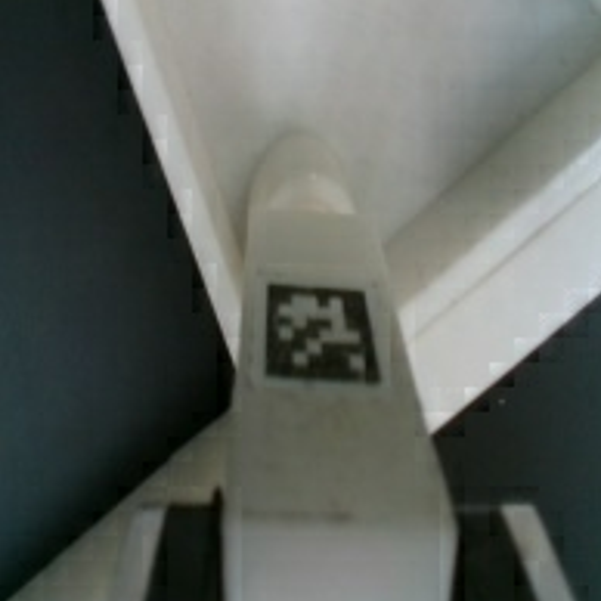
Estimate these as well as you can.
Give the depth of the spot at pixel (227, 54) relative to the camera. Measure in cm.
14.3 cm.

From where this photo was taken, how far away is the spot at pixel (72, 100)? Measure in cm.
14.3 cm.

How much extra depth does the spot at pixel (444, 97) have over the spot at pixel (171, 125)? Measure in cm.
3.6 cm.

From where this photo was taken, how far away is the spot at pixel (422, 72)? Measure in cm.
15.3 cm.

